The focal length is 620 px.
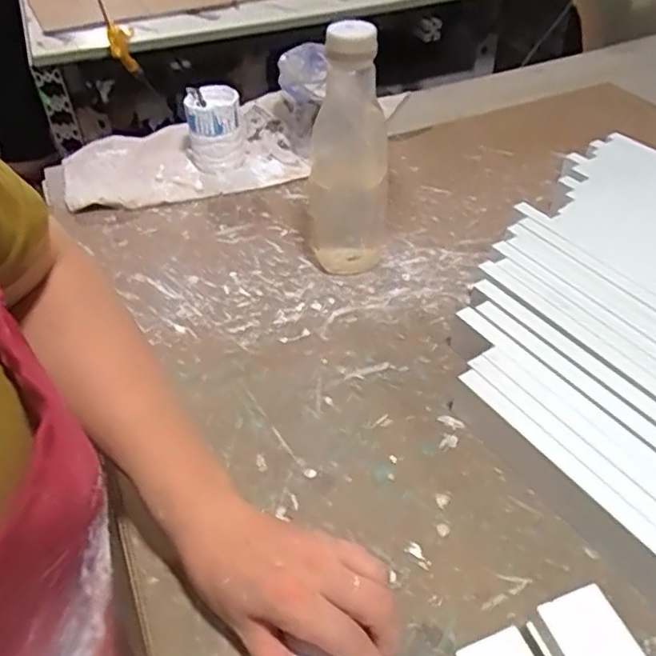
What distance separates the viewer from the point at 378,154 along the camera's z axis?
0.59 m

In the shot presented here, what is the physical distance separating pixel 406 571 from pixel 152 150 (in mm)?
684

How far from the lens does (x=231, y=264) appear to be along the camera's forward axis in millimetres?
669

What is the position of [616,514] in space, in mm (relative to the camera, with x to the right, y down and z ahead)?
(181, 117, 388)

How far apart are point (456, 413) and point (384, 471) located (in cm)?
8.1

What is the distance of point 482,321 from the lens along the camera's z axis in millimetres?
525

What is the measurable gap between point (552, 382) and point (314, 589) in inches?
9.86

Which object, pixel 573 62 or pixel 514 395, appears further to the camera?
pixel 573 62

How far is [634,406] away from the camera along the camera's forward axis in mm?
460

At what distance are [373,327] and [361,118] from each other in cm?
19.2

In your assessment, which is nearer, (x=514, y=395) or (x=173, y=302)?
(x=514, y=395)

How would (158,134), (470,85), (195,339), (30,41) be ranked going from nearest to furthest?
(195,339), (158,134), (470,85), (30,41)

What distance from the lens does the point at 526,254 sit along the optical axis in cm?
60.5

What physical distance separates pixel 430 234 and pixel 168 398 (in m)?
0.42

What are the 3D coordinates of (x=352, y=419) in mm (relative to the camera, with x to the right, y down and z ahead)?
(20, 74, 502)

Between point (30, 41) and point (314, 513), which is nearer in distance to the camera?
point (314, 513)

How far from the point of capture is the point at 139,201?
75.4 centimetres

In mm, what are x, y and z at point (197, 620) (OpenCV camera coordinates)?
(-81, 181, 383)

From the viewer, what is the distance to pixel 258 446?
481 mm

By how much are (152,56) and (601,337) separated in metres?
1.32

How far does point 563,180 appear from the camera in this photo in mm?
715

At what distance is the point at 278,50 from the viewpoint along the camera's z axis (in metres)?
1.84

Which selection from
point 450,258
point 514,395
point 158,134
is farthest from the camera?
point 158,134
